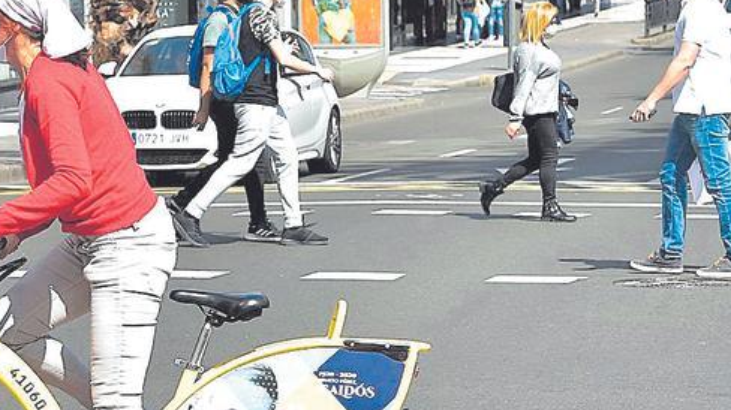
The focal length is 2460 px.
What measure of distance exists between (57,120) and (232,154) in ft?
33.1

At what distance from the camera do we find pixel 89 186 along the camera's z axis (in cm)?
654

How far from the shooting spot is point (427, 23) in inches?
2371

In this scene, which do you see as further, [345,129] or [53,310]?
[345,129]

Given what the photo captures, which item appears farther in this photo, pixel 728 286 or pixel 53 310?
pixel 728 286

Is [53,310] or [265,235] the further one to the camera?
[265,235]

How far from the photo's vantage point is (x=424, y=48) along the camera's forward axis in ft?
189

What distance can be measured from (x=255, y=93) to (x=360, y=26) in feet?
89.7

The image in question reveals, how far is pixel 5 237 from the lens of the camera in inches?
255

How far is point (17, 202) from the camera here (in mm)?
6445

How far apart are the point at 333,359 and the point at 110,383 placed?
0.61m

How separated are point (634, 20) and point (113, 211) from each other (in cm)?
6454

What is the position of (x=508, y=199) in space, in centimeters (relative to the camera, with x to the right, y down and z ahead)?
(120, -4, 2069)

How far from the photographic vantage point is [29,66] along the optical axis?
6.60m

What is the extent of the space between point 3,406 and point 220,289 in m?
4.31

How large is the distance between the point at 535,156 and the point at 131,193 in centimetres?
1214

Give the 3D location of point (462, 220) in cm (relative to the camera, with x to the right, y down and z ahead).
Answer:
(72, 12, 1854)

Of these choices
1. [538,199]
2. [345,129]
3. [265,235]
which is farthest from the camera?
[345,129]

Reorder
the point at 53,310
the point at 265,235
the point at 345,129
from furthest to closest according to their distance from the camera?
the point at 345,129 > the point at 265,235 > the point at 53,310

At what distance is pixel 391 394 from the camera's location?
6614 mm

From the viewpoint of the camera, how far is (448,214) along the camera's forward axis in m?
19.1

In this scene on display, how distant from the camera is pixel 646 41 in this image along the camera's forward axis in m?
59.5

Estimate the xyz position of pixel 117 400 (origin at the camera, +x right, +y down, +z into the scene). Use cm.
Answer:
(-67, 53, 662)
